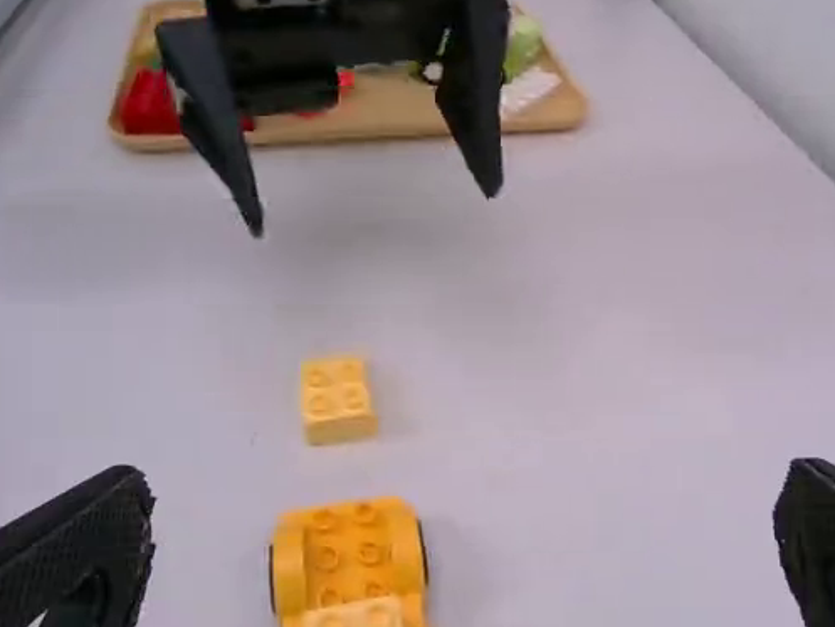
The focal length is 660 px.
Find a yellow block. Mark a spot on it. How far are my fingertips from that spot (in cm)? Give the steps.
Where the fingertips would meet: pixel (468, 500), depth ≈ 9.5 cm
Yellow block: pixel (336, 402), depth ≈ 30.7 cm
Forward = object depth − fingertip depth = 30.7 − 9.5 = 21.2 cm
Right of the fingertips ≈ -6.0 cm
Down from the fingertips ≈ 3.2 cm
Total distance = √(forward² + right² + down²) = √(21.2² + (-6.0)² + 3.2²) = 22.3 cm
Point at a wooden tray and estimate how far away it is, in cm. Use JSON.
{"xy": [388, 103], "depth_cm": 55.3}
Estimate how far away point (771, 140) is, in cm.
56.5
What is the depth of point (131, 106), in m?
0.482
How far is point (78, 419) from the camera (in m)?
0.313
